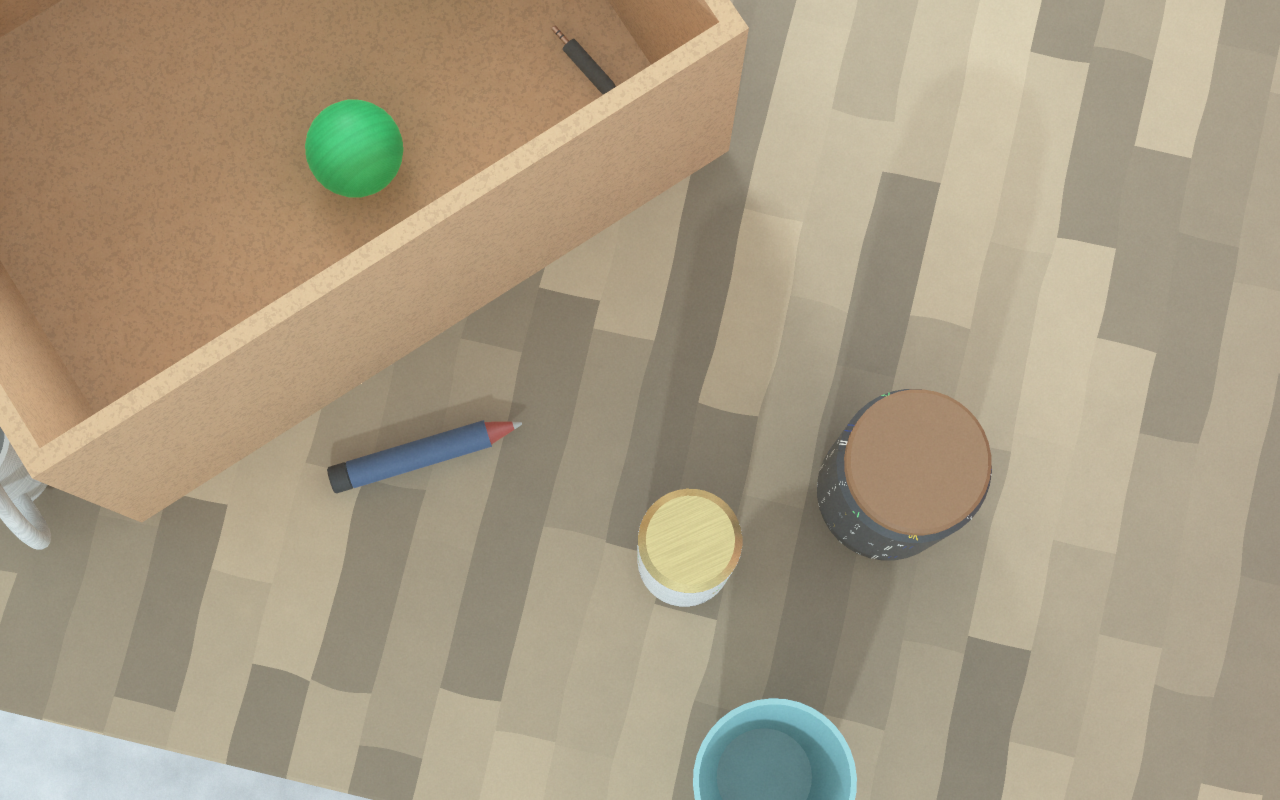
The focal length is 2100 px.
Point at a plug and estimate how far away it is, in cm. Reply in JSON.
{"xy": [585, 63], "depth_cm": 122.5}
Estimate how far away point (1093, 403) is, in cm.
120.8
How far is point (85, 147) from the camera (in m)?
1.227
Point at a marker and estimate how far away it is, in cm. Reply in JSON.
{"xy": [417, 454], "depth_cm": 118.7}
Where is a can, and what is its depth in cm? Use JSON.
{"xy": [688, 546], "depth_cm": 106.1}
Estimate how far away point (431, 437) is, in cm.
119.1
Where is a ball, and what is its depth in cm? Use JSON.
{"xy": [354, 148], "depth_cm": 117.1}
